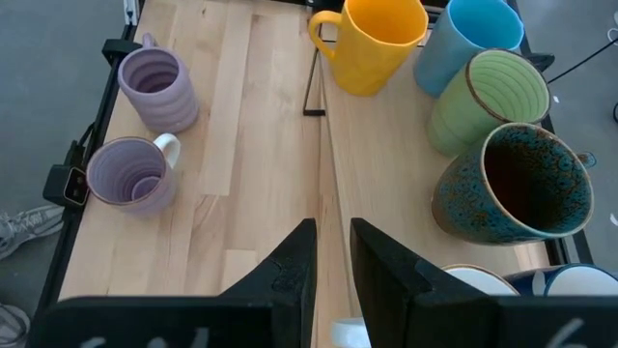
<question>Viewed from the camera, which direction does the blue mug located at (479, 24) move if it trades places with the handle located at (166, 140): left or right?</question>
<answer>left</answer>
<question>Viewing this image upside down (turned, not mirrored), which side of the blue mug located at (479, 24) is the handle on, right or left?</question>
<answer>right</answer>
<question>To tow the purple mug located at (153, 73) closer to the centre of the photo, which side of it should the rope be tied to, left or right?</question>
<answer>right</answer>
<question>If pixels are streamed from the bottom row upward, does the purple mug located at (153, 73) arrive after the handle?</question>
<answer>yes</answer>
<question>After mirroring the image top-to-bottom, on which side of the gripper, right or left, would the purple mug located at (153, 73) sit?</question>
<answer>left</answer>
